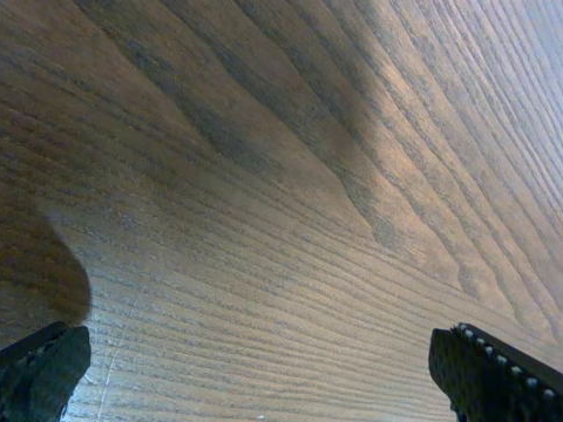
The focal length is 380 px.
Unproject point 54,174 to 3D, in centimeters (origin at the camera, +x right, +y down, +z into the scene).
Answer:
(-5.5, -0.9, 8.9)

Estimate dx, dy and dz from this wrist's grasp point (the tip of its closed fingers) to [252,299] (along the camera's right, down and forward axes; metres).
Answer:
(-0.005, -0.003, 0.039)

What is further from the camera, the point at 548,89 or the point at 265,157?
the point at 548,89

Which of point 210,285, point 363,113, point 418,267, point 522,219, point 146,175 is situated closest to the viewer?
point 146,175

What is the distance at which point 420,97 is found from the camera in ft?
0.526

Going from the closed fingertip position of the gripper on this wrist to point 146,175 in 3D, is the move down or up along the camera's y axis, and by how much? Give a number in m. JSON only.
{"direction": "up", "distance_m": 0.044}

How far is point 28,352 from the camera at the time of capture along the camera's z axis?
0.073 metres

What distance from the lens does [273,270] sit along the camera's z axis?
137 mm

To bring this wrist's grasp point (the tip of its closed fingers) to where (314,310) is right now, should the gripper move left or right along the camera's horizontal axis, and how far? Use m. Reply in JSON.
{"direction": "right", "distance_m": 0.019}

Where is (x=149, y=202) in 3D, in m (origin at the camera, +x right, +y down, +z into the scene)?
(-0.037, -0.002, 0.105)

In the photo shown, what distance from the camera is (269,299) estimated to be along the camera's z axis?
13.9 centimetres

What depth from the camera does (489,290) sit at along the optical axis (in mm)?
241

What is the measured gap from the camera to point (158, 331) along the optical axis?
11.6 cm

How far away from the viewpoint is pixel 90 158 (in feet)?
0.306

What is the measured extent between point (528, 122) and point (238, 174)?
0.609 ft

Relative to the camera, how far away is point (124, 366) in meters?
0.112

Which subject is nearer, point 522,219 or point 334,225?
point 334,225

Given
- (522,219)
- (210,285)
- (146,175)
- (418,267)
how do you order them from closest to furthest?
(146,175) < (210,285) < (418,267) < (522,219)

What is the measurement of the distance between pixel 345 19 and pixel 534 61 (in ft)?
0.453

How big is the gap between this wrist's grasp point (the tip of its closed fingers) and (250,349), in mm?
48

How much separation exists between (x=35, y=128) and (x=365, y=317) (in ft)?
0.481

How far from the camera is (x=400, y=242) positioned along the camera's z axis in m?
0.176

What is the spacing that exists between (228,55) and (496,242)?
0.652ft

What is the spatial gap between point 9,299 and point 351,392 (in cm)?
15.0

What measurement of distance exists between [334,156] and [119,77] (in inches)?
3.06

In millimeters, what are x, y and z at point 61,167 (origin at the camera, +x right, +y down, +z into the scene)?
(-54, -11, 90)

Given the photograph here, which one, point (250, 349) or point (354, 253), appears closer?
point (250, 349)
